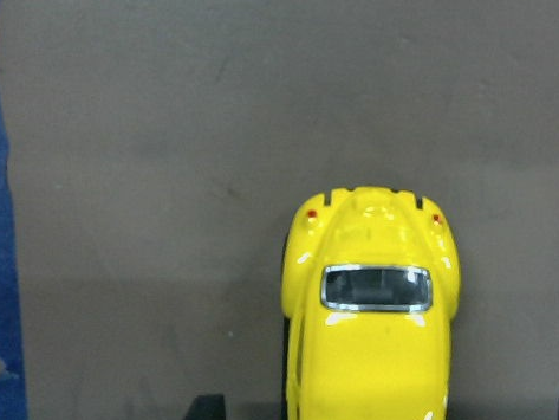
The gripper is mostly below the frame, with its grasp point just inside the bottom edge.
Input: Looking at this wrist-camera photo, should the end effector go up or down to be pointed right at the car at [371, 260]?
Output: Up.
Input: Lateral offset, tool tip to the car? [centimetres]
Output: 0.7 centimetres left.
